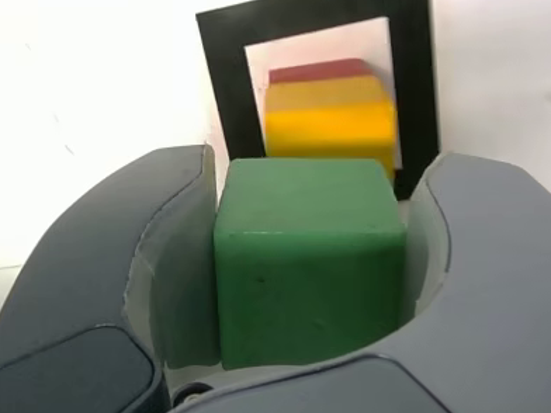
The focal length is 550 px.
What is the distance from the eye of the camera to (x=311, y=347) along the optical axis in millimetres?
123

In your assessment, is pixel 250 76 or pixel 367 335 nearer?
pixel 367 335

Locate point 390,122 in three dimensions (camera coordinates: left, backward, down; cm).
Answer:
(-3.5, -17.4, -2.6)

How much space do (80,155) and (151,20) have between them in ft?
0.25

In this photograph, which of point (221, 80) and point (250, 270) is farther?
point (221, 80)

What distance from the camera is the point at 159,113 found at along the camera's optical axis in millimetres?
255

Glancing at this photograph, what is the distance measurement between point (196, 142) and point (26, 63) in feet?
0.29

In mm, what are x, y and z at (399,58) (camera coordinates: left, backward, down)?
(-53, -245, -64)

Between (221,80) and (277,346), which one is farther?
(221,80)

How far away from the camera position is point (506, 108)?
0.837ft

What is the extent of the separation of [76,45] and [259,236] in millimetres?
173

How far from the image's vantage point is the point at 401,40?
241 mm

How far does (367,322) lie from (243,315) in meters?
0.03

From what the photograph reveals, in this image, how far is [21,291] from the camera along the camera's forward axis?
0.262ft

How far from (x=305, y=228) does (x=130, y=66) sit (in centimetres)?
16.4

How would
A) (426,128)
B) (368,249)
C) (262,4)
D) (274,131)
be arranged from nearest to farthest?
(368,249) < (274,131) < (262,4) < (426,128)

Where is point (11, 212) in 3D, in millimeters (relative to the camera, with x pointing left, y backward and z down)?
(140, -279, 3)

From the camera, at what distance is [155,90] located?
0.25 meters

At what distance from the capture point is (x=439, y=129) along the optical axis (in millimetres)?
259

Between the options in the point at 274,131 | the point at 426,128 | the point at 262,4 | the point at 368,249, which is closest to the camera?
the point at 368,249

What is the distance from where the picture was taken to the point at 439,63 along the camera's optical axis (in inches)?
9.69

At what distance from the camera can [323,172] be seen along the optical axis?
0.451ft

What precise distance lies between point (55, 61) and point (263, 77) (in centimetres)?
9.7
